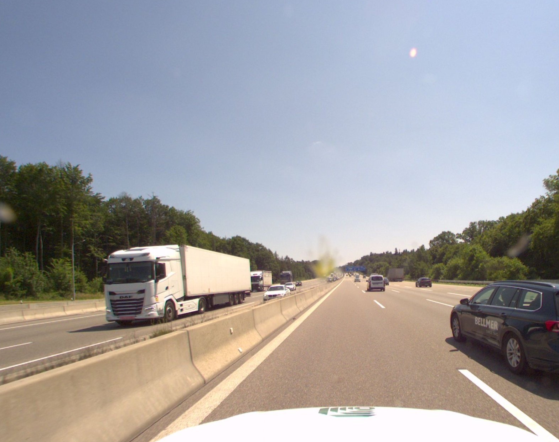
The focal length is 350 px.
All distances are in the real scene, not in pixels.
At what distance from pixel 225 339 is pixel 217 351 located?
1.43ft

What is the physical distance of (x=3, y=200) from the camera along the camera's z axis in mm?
83615

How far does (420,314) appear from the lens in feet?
42.2

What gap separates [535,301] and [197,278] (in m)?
19.5

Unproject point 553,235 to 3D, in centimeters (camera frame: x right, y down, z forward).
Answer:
(3842, 156, 4275)

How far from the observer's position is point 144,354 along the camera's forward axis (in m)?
4.09

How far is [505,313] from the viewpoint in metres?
4.98

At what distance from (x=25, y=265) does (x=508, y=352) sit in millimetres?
67504

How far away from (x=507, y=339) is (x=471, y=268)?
6642cm

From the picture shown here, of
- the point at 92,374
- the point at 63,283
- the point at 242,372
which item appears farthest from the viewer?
the point at 63,283

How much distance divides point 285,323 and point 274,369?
19.4 ft

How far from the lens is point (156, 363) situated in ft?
14.2

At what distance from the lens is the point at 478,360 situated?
540cm

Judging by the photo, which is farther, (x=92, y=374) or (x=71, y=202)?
(x=71, y=202)

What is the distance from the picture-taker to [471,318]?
20.9ft

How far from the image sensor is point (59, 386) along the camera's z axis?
2982 mm

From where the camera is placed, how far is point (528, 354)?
13.8 feet

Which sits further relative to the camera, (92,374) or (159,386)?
(159,386)

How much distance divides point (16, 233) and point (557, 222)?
10629cm

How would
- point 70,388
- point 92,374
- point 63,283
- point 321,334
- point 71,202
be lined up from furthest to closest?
1. point 71,202
2. point 63,283
3. point 321,334
4. point 92,374
5. point 70,388

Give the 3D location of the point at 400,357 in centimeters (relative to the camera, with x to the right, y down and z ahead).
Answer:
(225, 248, 585)

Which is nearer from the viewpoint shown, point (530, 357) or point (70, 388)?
point (70, 388)

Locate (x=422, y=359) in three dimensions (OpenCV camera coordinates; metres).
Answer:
(2.58, 2.44, 5.65)
